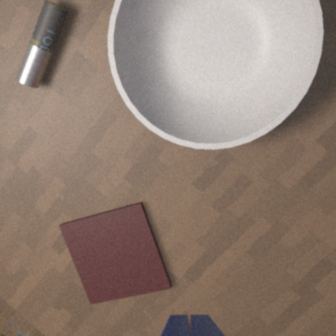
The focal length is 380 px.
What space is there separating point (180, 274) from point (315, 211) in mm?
94

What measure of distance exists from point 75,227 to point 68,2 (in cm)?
14.2

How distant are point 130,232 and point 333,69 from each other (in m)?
0.154

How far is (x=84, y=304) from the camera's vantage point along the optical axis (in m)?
0.272

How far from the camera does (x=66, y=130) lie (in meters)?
0.243

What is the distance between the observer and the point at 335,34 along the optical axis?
0.200m

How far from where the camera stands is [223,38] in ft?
0.680

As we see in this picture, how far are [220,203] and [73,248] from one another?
0.347ft

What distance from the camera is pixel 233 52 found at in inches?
8.19

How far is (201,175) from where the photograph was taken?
0.232 metres

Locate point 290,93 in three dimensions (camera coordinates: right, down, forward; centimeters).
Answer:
(6.0, -3.6, 18.7)

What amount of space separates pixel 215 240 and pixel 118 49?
129 millimetres

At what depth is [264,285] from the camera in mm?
241

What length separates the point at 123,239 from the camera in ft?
0.815

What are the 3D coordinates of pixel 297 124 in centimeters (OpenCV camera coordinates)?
(7.3, -2.5, 21.4)

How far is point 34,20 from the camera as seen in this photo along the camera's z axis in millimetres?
230

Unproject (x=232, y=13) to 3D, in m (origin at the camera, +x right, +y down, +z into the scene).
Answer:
(0.034, -0.083, 0.203)
